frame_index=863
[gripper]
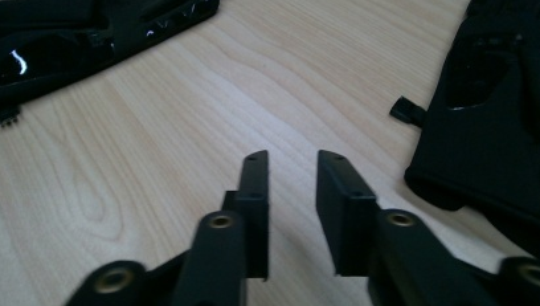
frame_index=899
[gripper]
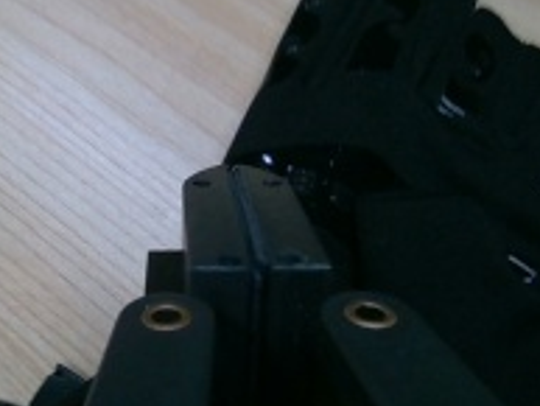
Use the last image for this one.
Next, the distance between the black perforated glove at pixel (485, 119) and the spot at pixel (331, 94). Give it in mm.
39 millimetres
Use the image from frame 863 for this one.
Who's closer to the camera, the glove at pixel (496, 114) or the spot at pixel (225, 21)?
the glove at pixel (496, 114)
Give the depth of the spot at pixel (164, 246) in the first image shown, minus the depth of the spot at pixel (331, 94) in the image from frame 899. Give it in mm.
-30 millimetres
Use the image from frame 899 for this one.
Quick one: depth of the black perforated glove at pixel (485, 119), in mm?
161 millimetres
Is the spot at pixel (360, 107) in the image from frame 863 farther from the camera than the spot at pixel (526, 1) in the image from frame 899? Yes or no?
no
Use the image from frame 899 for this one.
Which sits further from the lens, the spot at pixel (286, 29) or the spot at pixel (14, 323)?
the spot at pixel (286, 29)
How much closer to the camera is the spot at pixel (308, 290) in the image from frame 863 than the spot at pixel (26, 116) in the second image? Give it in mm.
41 millimetres
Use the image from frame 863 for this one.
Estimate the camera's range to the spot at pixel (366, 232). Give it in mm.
74 millimetres
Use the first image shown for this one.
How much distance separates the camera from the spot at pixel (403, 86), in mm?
176 millimetres
